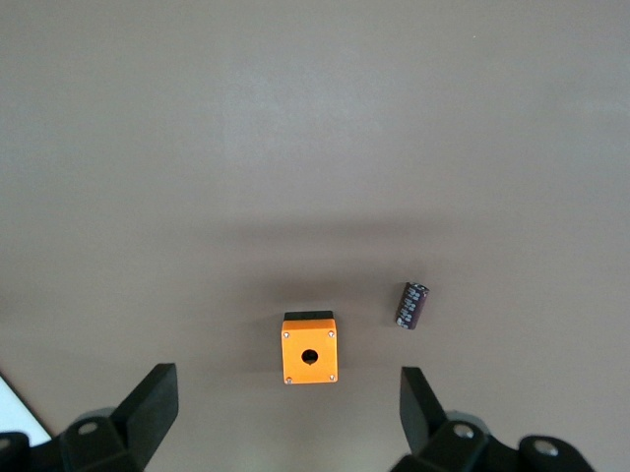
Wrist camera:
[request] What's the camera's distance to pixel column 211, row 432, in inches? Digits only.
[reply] 23.4
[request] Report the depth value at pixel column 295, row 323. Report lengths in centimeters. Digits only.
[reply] 52.3
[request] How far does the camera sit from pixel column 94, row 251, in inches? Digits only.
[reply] 20.9
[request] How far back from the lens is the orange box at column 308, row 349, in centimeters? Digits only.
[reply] 51.7
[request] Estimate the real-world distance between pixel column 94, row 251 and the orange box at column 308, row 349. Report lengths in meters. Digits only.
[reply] 0.330
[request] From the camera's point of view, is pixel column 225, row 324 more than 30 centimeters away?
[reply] Yes
